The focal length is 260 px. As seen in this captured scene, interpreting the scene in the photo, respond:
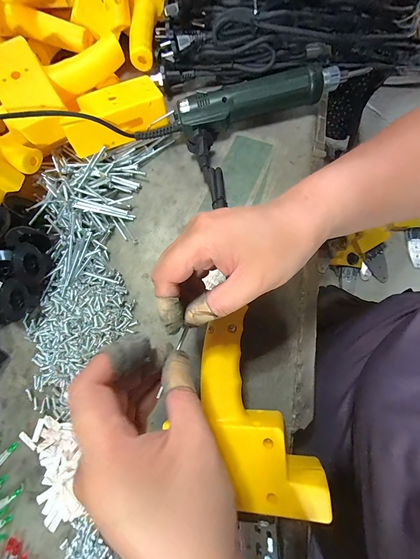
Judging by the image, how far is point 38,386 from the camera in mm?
278

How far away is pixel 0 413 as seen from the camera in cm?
27.7

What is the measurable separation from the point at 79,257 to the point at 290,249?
0.253 metres

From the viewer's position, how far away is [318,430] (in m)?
0.278

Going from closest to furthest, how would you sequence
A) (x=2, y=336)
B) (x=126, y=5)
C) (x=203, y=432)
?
1. (x=203, y=432)
2. (x=2, y=336)
3. (x=126, y=5)

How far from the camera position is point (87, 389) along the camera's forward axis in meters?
0.126

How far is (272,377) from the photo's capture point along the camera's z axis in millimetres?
259

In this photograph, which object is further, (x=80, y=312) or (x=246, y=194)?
(x=246, y=194)

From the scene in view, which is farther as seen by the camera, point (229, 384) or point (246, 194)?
point (246, 194)

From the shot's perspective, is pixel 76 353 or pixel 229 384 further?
pixel 76 353

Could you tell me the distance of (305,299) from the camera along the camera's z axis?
0.278 metres

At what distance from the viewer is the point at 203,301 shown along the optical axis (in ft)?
0.569

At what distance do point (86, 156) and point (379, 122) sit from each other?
161.1 cm

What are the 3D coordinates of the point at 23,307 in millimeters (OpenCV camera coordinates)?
(-212, 32, 292)

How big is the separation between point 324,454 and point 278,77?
43.7 cm

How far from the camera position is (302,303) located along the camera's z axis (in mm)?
277

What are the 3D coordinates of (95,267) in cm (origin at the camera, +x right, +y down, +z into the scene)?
(-13.8, -1.5, 30.8)

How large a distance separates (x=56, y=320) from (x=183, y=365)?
0.200 meters

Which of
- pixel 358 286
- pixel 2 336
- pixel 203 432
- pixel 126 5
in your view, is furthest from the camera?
pixel 358 286

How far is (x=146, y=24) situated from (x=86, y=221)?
27.8 cm

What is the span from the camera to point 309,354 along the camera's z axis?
0.854 ft

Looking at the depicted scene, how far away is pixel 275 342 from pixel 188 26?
0.455 m

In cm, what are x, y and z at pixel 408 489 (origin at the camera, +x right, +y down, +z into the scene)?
(12.4, 13.1, 15.9)
